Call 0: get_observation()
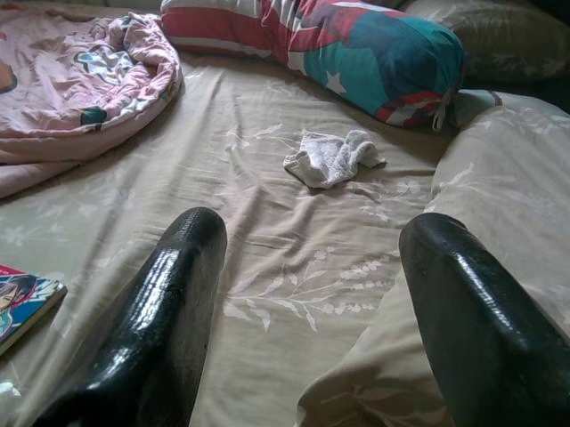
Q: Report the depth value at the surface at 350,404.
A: approximately 32.7 centimetres
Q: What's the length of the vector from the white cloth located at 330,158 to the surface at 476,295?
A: approximately 60.7 centimetres
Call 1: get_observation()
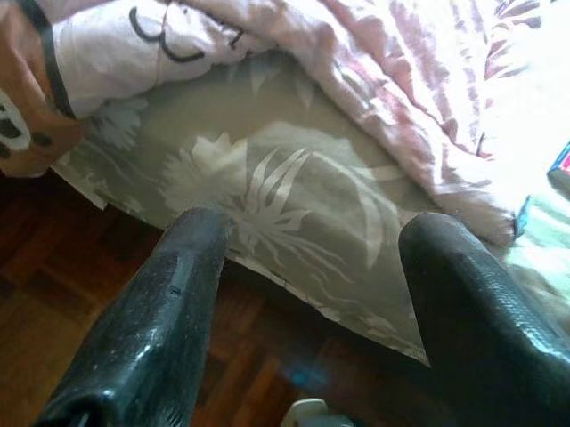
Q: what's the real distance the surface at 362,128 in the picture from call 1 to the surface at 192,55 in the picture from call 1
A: approximately 13.6 centimetres
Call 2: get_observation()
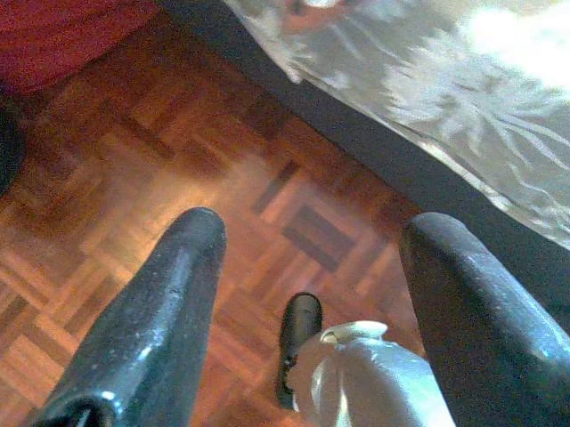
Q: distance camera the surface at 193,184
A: approximately 68.9 centimetres
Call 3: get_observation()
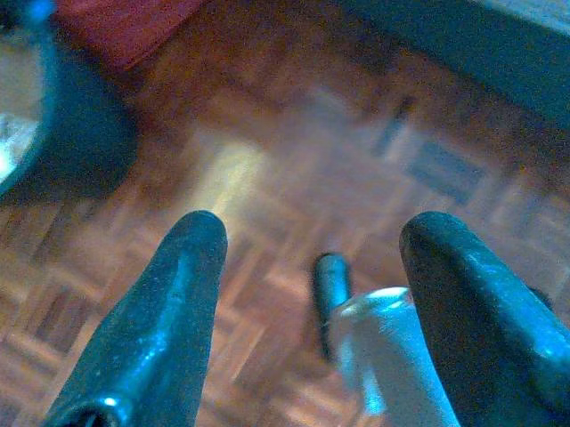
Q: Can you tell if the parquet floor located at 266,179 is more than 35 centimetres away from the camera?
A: yep
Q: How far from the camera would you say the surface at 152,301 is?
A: approximately 6.1 centimetres
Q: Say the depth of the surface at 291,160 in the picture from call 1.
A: approximately 28.2 centimetres
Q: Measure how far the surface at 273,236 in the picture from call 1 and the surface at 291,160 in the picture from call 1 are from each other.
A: approximately 8.4 centimetres
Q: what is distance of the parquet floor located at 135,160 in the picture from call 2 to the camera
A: approximately 69.2 centimetres
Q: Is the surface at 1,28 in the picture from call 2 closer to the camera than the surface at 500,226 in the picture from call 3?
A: yep
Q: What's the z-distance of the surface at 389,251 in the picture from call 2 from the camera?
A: approximately 68.6 centimetres
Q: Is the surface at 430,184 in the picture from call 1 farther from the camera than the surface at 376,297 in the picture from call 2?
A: nope
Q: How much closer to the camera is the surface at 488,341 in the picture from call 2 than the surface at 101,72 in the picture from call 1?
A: 18.7 centimetres
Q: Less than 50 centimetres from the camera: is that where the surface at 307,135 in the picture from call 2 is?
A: nope
